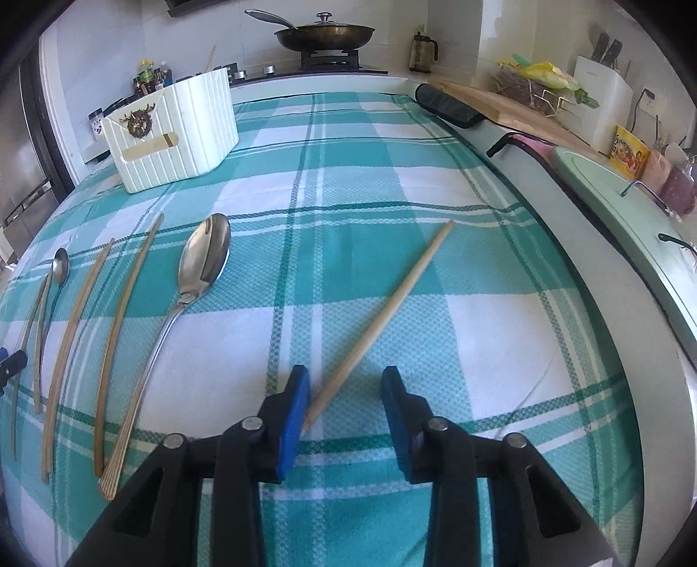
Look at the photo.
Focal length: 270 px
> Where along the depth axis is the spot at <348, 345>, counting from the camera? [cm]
13.6
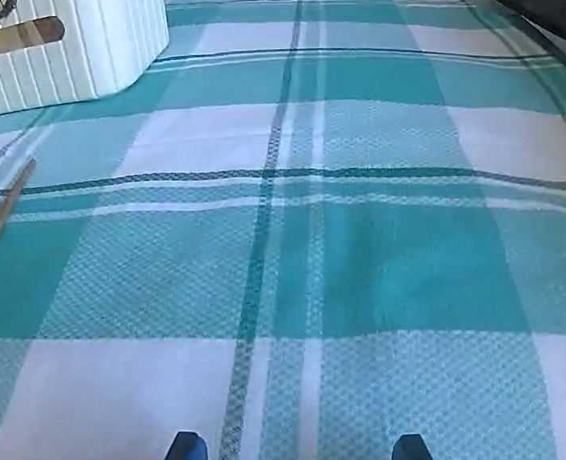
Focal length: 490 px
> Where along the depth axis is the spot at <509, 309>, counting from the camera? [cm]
15.9
